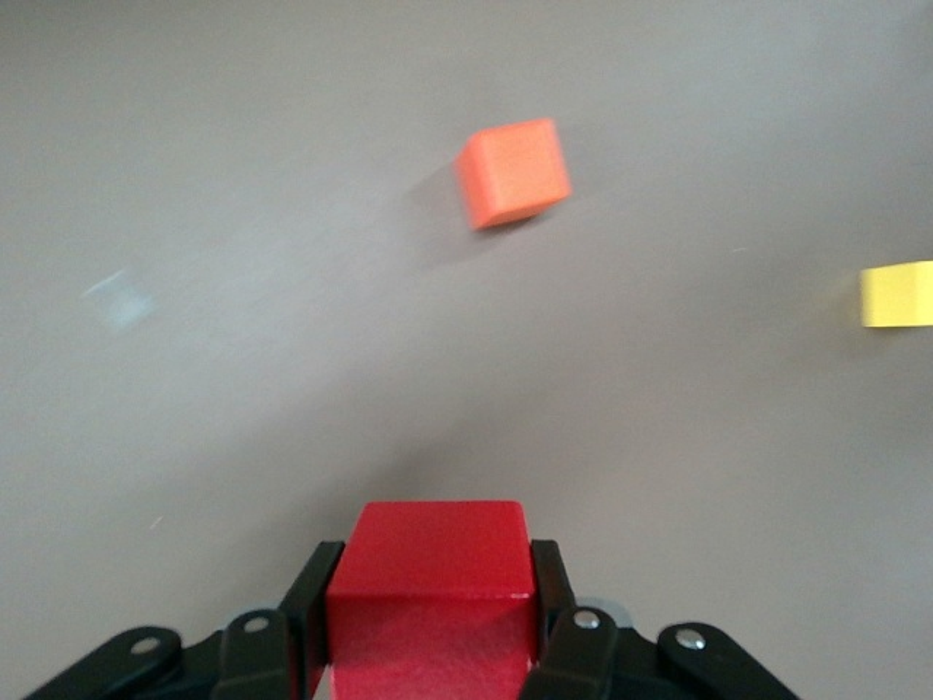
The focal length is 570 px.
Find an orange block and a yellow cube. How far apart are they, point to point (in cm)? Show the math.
Orange block: at (510, 166), depth ≈ 34.3 cm
Yellow cube: at (895, 290), depth ≈ 45.0 cm
Offset across the image ≈ 32.3 cm
Depth offset = 45.0 - 34.3 = 10.7 cm
Total distance = √(offset across the image² + depth offset²) = √(32.3² + 10.7²) = 34.0 cm
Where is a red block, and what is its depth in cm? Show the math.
Location: (432, 619)
Opposite edges: (327, 600), (534, 600)
Apparent span = 534 - 327 = 207 px
Actual span ≈ 4.7 cm
Distance = focal length · actual span / apparent span = 570 · 4.7 / 207 = 12.9 cm
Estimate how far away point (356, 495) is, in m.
0.366
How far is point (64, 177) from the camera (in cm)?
31.9
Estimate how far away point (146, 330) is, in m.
0.332
